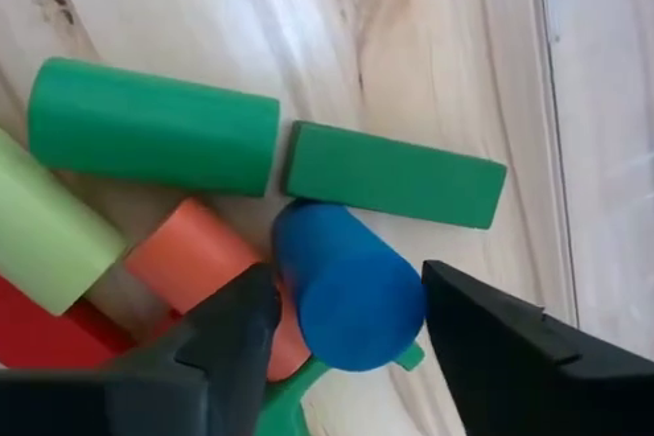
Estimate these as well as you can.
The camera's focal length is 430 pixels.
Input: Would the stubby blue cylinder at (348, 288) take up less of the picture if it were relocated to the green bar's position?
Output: yes
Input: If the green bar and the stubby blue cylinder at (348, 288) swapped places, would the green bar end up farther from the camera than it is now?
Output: no
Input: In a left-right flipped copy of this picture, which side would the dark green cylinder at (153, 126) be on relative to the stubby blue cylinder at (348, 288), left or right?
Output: right
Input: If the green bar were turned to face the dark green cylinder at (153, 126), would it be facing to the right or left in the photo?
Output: left
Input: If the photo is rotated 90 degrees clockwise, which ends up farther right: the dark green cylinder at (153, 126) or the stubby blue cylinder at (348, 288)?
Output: the dark green cylinder
